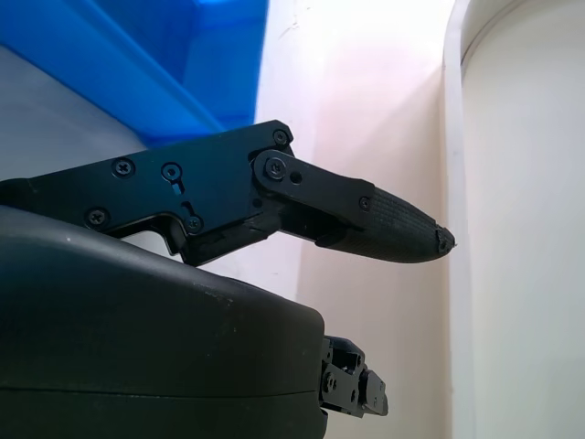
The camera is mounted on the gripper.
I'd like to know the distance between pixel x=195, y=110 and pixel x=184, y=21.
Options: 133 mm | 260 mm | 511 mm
133 mm
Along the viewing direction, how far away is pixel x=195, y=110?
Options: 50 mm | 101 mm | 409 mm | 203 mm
203 mm
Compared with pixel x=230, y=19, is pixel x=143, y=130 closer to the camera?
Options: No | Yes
Yes
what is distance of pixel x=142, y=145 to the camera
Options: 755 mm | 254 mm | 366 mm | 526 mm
254 mm
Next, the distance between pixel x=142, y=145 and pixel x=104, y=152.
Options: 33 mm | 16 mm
33 mm
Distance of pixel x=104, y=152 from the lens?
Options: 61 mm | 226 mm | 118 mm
226 mm
